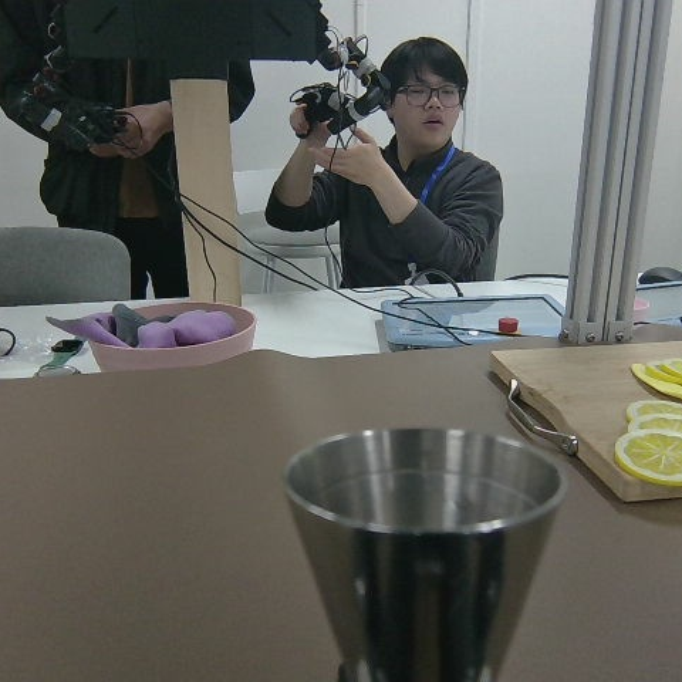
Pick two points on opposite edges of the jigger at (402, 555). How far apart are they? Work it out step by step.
Actual size ≈ 3.9 cm
Edge pixels: (307, 555), (539, 555)
Size in pixels = 539 - 307 = 232 px
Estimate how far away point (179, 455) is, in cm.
46.7
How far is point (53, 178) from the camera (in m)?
1.50
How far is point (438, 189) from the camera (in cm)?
152.4
